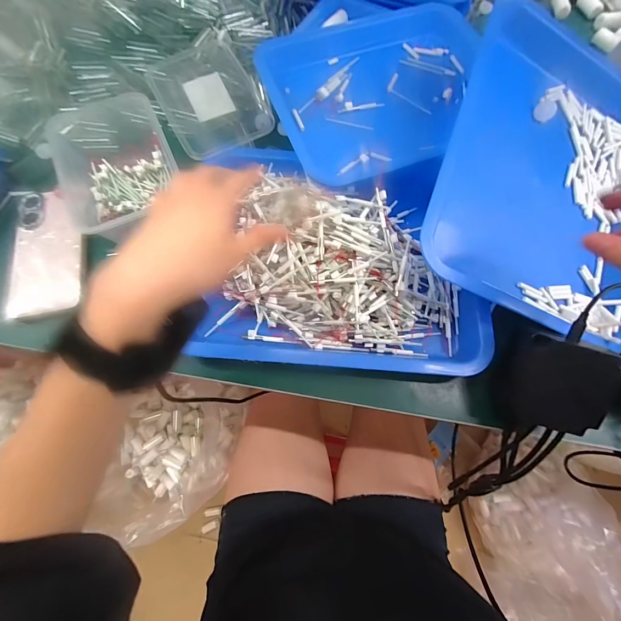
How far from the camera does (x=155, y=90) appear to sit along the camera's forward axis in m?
0.42

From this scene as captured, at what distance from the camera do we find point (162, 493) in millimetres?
678

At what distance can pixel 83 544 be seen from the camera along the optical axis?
0.22 metres

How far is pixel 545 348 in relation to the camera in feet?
0.90

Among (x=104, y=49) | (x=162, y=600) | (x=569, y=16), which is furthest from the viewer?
(x=162, y=600)

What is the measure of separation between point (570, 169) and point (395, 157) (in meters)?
0.21

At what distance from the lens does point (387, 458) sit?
496mm

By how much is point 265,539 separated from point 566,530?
795 mm

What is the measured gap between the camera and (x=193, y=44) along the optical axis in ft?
1.57

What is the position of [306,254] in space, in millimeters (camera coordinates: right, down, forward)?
(-4, -58, 321)

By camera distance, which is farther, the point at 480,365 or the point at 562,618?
the point at 562,618

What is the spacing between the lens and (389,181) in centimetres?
36.8

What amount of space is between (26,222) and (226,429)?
53.9cm

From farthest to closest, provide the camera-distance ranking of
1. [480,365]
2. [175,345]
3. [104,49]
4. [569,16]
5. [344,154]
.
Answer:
[569,16] > [104,49] > [344,154] > [480,365] > [175,345]

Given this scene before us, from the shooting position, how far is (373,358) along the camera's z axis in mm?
325

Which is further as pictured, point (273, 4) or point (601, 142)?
point (273, 4)

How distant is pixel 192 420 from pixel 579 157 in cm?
82.7

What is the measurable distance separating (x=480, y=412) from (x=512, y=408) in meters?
0.03

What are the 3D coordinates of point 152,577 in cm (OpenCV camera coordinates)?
(-39.1, 66.0, 77.0)

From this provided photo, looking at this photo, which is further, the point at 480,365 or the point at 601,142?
the point at 601,142

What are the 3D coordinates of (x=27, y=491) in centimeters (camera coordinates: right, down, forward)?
(-17.5, 11.2, 19.2)

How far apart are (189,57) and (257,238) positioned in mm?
430

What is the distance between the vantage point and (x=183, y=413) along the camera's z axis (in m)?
0.73
